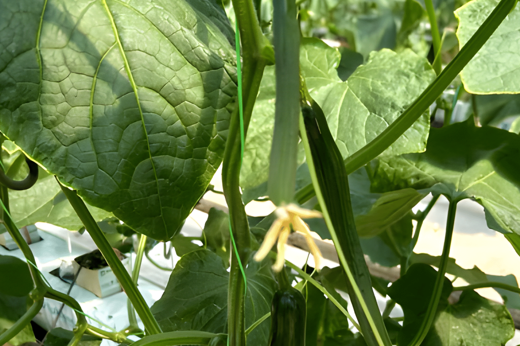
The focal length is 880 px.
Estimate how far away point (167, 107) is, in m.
0.626
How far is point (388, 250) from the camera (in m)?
1.310
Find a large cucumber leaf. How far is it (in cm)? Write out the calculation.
Location: (345, 104)
Endpoints: (247, 135), (433, 76)
Apparent size = √((433 - 247)² + (135 - 76)²) = 195 px
Physical size ≈ 20.9 cm
Depth = focal length × physical size / apparent size = 880 × 20.9 / 195 = 94.3 cm
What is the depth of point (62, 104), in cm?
60.8
